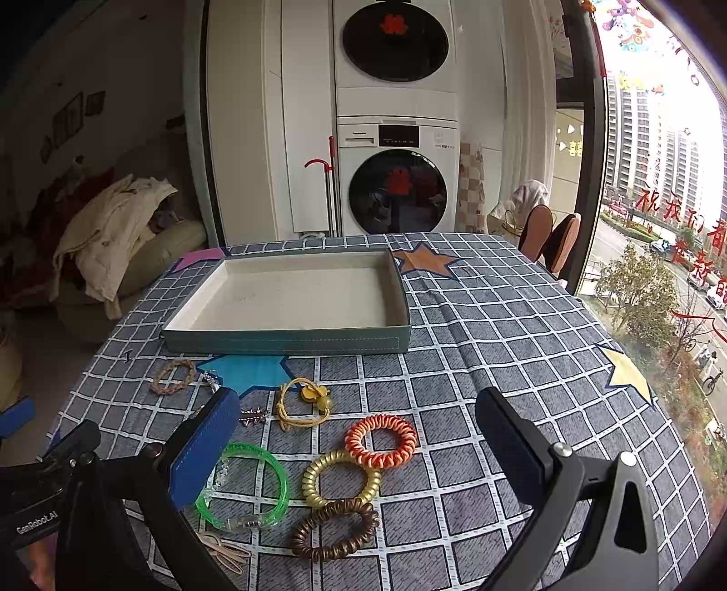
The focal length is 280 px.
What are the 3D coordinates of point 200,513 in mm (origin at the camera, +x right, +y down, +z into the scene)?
(-116, 152, 143)

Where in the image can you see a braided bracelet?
(172, 376)

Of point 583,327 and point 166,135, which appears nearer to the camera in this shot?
point 583,327

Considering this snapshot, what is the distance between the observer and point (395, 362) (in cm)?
28.2

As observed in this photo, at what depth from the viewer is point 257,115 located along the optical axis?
85.5 centimetres

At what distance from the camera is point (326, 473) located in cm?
18.3

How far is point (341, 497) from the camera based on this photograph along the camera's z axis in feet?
0.55

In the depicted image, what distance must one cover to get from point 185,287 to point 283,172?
0.98 m

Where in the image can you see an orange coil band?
[380,440]

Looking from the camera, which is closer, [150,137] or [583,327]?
[583,327]

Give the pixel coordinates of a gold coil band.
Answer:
(341, 477)

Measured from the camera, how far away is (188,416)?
0.724 feet

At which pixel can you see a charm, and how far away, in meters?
(301, 402), 0.242 meters

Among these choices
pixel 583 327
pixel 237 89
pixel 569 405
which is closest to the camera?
pixel 569 405

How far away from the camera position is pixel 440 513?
0.492 feet

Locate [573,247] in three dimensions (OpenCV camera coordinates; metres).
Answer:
(0.945, -0.274, 0.921)

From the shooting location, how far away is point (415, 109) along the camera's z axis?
105.3 cm

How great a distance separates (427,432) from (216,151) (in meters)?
1.23

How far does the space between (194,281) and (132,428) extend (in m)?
0.33

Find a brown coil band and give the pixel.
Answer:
(335, 528)

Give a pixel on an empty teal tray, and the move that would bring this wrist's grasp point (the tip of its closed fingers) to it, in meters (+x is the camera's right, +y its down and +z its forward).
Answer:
(291, 339), offset (-0.067, -0.007, 0.149)

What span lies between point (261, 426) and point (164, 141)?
5.939 ft

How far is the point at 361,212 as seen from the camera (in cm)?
135.4
